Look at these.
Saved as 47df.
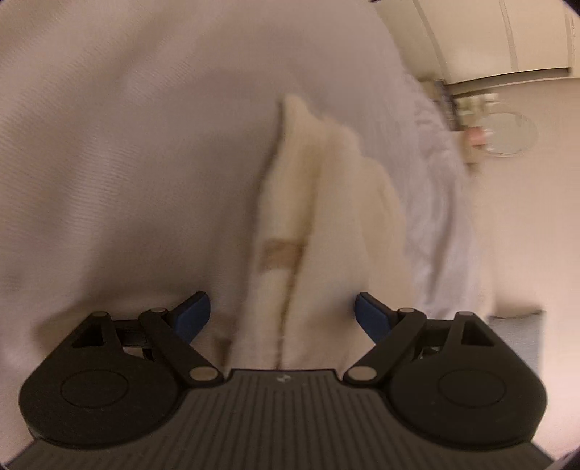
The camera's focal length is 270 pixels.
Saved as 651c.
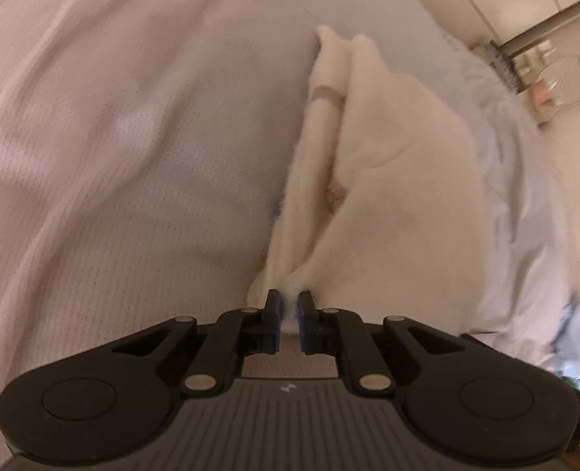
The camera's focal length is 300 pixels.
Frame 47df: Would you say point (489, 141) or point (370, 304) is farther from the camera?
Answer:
Point (489, 141), it's more distant.
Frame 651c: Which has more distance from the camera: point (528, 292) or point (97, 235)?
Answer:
Point (528, 292) is the more distant one.
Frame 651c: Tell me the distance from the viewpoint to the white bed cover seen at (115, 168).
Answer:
Roughly 4.7 inches.
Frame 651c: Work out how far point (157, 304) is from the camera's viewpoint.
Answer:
4.7 inches or so.
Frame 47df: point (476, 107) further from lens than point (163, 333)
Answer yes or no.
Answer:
yes
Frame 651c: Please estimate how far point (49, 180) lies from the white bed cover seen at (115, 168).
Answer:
That's roughly 1.3 inches.
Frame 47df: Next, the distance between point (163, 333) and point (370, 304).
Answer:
About 3.7 inches apart.
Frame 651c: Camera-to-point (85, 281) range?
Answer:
Depth: 4.0 inches.
